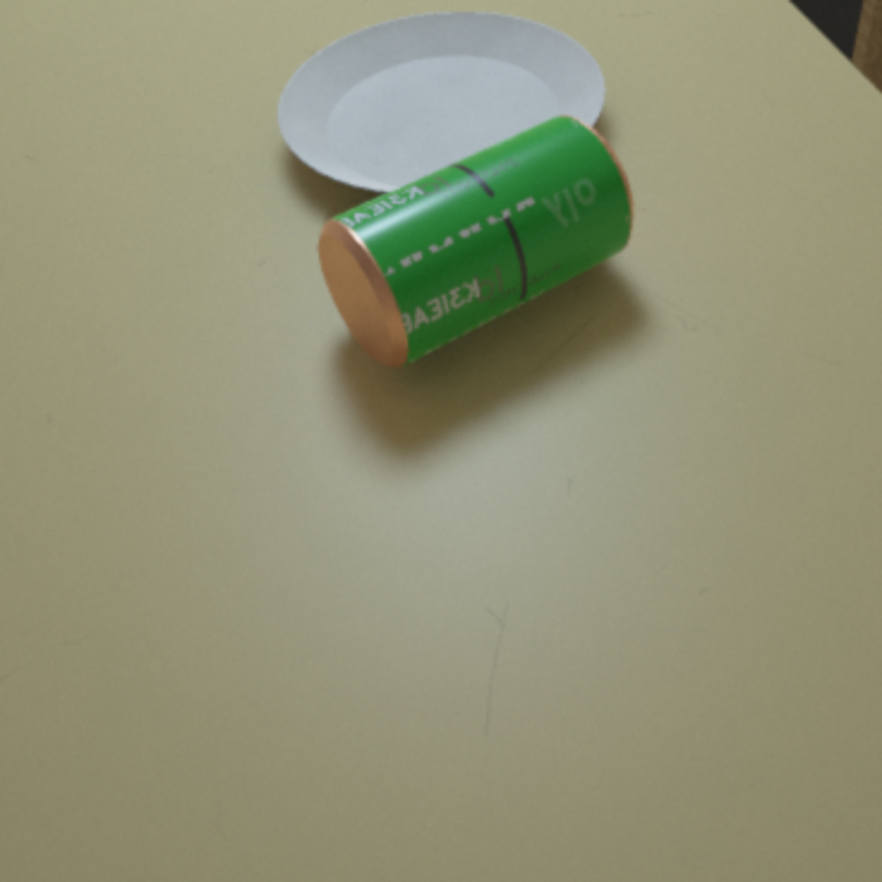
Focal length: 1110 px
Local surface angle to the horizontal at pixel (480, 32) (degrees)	34 deg
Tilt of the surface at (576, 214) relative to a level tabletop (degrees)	62 deg
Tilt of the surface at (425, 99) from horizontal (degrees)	0 deg
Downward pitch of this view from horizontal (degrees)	49 deg
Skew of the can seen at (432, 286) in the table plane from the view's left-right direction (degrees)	33 deg
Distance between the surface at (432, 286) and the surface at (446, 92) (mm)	211 mm
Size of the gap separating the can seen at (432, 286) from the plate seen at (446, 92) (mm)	8 mm
